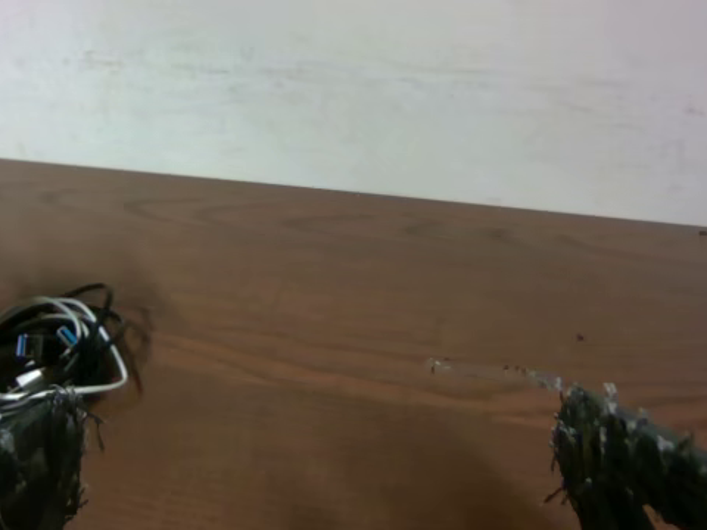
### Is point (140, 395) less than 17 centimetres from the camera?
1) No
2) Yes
1) No

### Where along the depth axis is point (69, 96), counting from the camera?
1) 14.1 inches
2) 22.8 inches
2) 22.8 inches

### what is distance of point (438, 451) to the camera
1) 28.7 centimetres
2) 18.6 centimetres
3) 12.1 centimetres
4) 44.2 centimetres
1) 28.7 centimetres

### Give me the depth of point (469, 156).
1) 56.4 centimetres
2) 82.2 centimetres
1) 56.4 centimetres

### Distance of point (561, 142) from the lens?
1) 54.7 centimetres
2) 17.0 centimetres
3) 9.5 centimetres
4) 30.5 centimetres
1) 54.7 centimetres

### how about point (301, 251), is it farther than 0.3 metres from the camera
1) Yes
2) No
1) Yes

